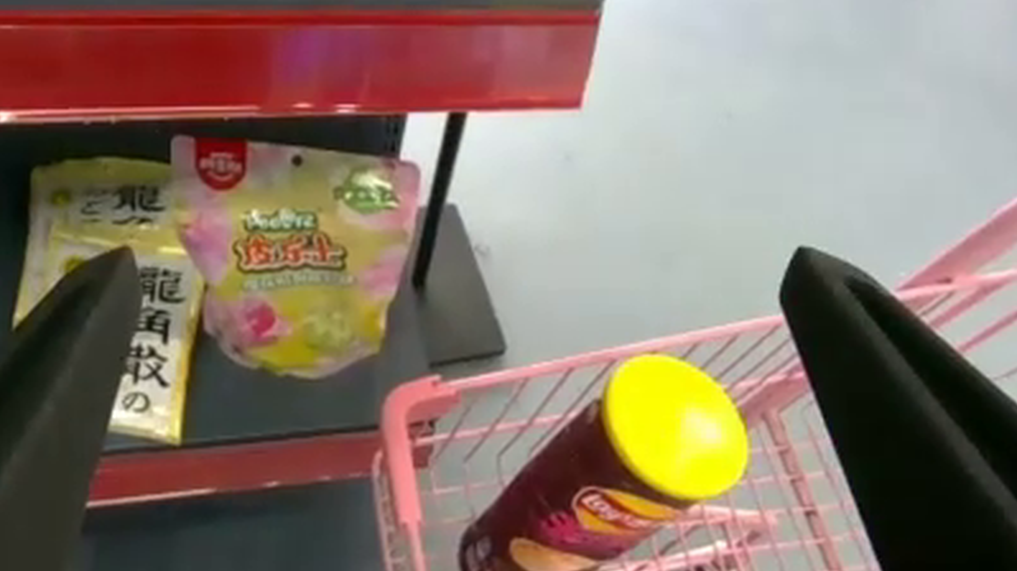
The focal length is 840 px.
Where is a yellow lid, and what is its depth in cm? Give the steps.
Position in the image: (676, 424)
Opposite edges: (616, 369), (733, 486)
Apparent size = sqrt((733 - 616)^2 + (486 - 369)^2) = 165 px
Actual size ≈ 6.9 cm
Depth = focal length * actual size / apparent size = 840 * 6.9 / 165 = 35.1 cm
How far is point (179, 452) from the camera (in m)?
0.643
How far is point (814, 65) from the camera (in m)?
1.880
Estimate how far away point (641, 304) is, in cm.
147.4
